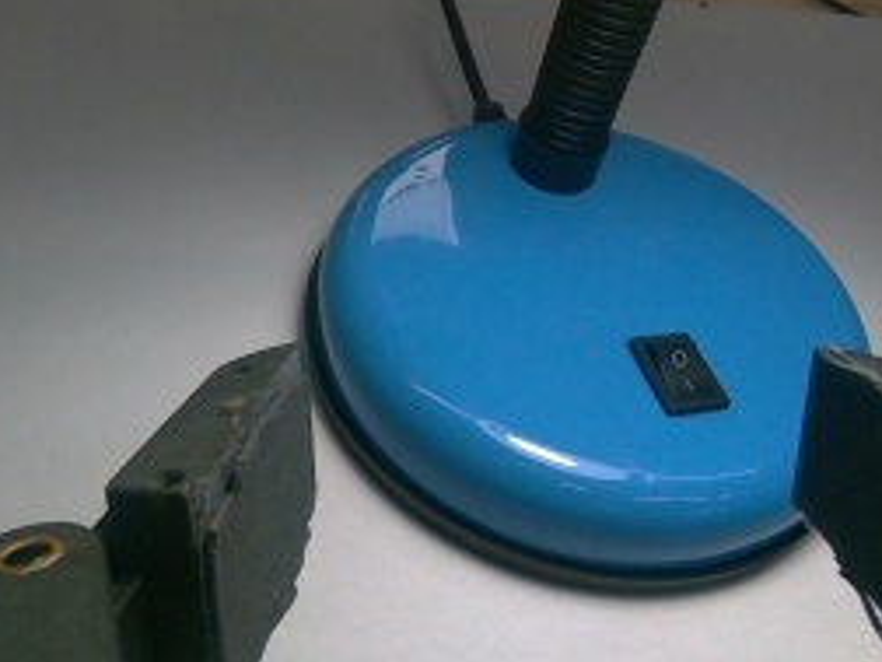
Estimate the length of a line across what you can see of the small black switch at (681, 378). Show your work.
Actual span ≈ 1.9 cm
Opposite edges: (659, 338), (700, 411)
Apparent span = √((700 − 659)² + (411 − 338)²) = 84 px
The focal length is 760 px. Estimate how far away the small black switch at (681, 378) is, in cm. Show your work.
Depth = focal length × actual span ÷ apparent span = 760 × 1.9 ÷ 84 = 17.2 cm
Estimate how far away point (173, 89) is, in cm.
24.2
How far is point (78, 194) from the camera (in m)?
0.204
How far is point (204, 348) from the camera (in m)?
0.179
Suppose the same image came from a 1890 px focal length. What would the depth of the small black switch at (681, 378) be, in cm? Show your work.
Depth = focal length × actual span ÷ apparent span = 1890 × 1.9 ÷ 84 = 42.8 cm
